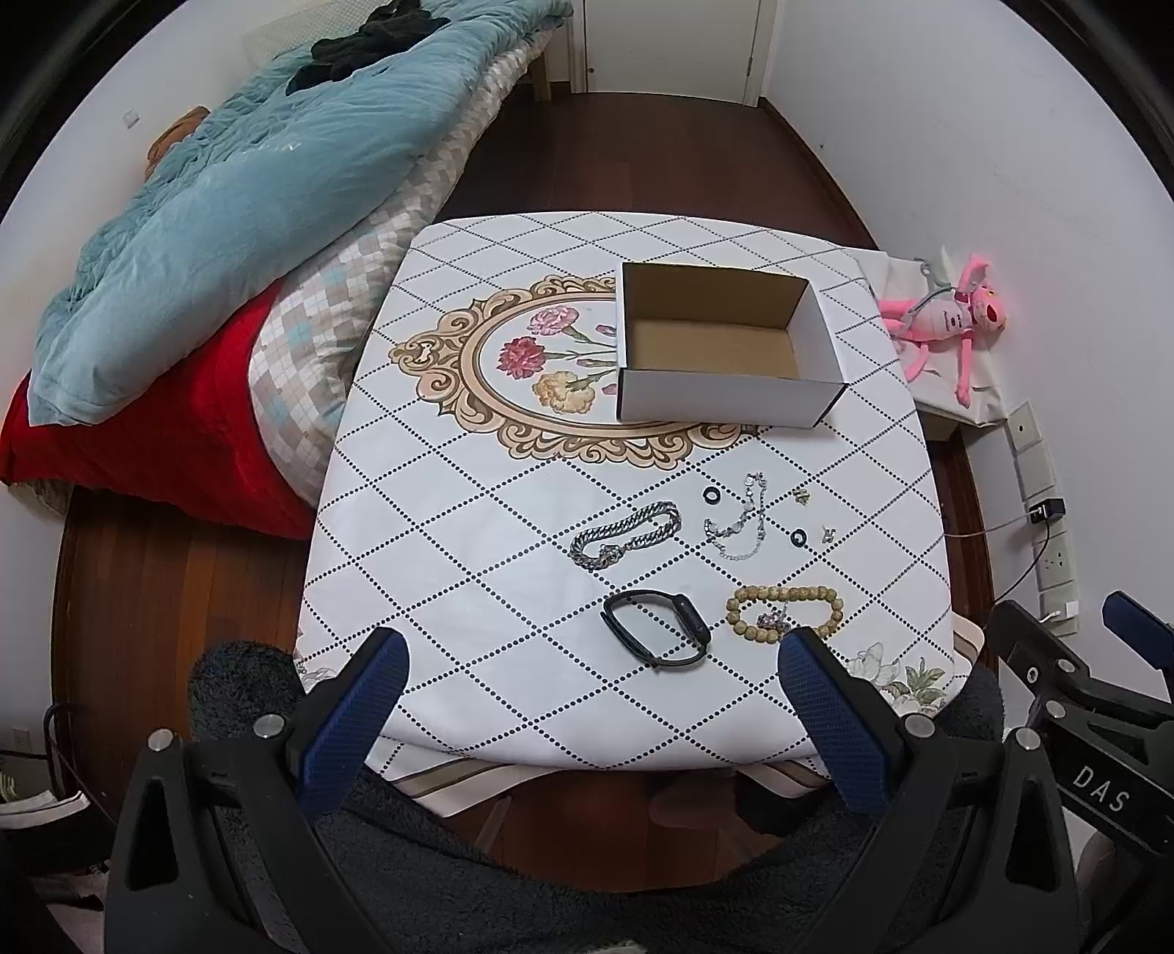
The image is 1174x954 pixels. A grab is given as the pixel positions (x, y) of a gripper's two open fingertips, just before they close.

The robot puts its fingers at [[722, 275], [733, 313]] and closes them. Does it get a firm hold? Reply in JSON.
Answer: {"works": true}

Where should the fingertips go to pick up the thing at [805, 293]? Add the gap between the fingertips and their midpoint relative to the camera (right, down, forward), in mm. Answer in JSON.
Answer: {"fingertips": [[600, 335], [638, 340]], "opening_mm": 30, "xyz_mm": [23, -128, 342]}

